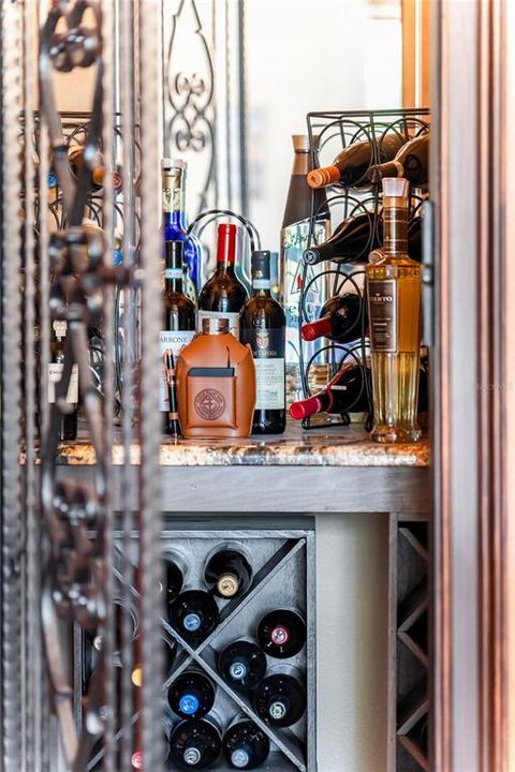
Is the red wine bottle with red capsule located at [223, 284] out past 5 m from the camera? No.
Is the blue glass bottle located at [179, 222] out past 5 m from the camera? No.
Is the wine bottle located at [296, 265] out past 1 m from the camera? Yes.
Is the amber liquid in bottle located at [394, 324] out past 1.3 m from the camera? Yes.
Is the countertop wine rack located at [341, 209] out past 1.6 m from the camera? Yes.
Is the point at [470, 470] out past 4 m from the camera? No.
